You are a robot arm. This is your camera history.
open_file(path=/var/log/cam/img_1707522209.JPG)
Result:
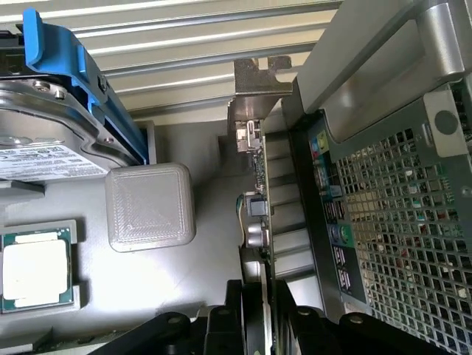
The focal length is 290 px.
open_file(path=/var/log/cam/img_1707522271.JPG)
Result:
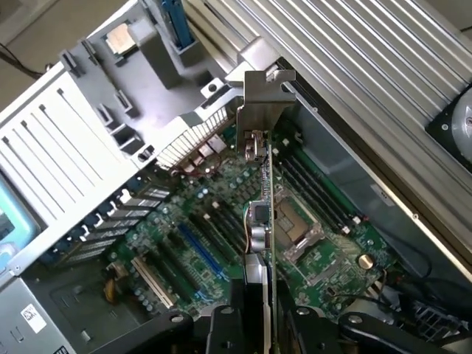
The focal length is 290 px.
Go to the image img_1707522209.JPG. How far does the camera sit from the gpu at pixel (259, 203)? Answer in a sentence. The z-distance from the camera to the gpu at pixel (259, 203) is 5 inches.
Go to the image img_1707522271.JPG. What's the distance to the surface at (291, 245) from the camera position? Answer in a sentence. From where the picture was taken, the surface at (291, 245) is about 16 inches away.
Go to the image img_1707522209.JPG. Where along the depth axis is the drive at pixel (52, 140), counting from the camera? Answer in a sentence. Along the camera's viewing axis, the drive at pixel (52, 140) is 5 inches out.
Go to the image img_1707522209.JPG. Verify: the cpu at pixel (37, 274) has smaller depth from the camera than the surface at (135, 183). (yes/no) No.
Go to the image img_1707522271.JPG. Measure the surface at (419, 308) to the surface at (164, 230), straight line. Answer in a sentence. The distance from the surface at (419, 308) to the surface at (164, 230) is 15 inches.
